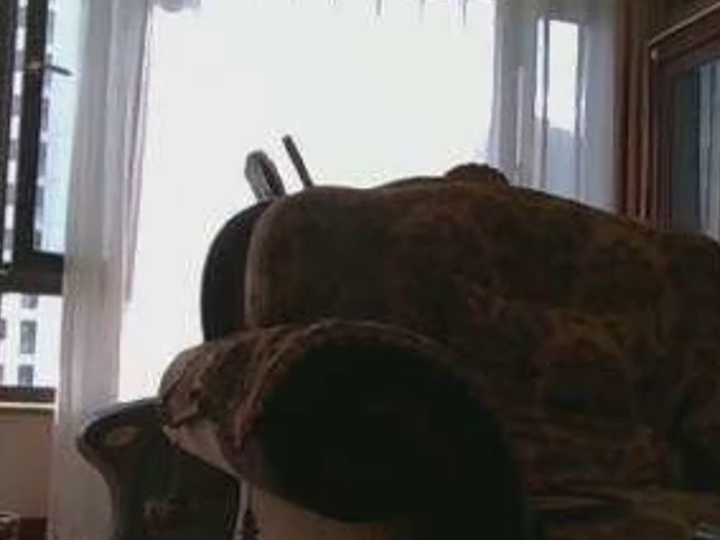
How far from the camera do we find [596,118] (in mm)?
4153

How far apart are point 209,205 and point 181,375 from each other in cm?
206.3

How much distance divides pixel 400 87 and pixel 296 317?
2349mm

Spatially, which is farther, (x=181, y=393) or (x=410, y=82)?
(x=410, y=82)

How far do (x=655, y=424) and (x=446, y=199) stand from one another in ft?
1.824

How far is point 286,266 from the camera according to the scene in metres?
1.710

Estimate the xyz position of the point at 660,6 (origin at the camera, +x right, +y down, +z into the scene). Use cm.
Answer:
(124.2, -108.6, 422.0)

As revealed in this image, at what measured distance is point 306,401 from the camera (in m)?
1.078

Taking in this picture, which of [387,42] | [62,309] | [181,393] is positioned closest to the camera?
[181,393]

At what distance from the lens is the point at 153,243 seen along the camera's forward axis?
3.533m

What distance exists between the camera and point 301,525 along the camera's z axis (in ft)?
4.001

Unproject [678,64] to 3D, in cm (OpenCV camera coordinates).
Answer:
(122.7, -78.8, 391.9)

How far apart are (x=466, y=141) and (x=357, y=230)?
2264mm

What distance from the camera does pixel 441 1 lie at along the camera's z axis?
3.964 metres

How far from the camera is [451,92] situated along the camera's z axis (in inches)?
155.54

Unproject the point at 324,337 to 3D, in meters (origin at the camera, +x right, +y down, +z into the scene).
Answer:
(-0.039, 0.073, 1.073)

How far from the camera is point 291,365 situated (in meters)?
1.065

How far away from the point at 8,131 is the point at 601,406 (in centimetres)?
258.1

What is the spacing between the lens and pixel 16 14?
360.9 cm

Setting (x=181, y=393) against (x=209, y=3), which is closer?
(x=181, y=393)

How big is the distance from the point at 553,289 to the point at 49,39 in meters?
2.396

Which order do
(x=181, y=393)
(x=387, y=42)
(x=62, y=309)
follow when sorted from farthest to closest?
(x=387, y=42), (x=62, y=309), (x=181, y=393)
